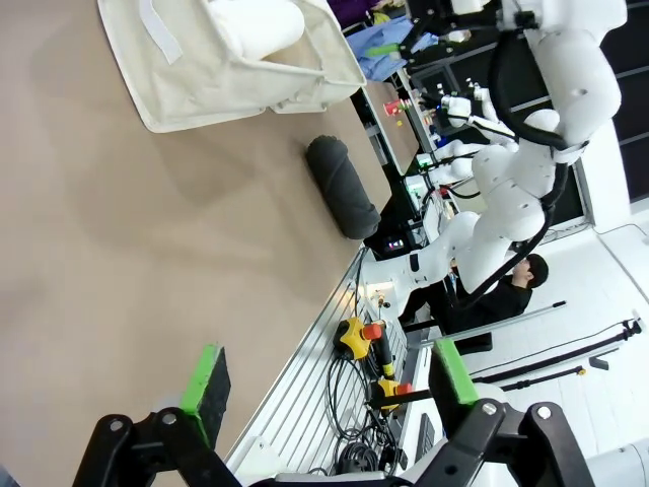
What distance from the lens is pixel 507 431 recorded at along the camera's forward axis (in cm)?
9.3

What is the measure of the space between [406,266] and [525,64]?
13.243 feet

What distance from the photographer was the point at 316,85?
0.595 metres

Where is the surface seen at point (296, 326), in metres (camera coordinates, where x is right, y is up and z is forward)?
(-0.038, -0.107, 0.502)

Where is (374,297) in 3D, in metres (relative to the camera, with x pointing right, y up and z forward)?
(0.151, -0.145, 1.084)

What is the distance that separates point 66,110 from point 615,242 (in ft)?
14.795

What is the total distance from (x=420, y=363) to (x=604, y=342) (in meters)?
0.743

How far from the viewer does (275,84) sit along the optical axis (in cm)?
43.5

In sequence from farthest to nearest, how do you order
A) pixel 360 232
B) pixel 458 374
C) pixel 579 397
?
pixel 579 397 > pixel 360 232 > pixel 458 374

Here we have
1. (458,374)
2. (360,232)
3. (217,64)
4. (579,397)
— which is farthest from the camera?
(579,397)

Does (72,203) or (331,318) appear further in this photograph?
(331,318)

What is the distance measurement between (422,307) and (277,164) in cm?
228.2

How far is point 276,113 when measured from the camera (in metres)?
0.636

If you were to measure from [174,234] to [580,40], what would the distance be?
0.513 m

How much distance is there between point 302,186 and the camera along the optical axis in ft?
2.113

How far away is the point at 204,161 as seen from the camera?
43.3 centimetres

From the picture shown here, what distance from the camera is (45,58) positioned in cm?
24.8

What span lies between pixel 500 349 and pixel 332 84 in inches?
118.79

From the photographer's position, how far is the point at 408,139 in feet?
8.187

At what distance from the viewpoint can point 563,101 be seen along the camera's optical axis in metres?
0.345

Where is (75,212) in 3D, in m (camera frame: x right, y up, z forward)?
(-0.212, 0.031, 0.263)

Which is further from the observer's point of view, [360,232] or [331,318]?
[331,318]

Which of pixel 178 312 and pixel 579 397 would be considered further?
pixel 579 397
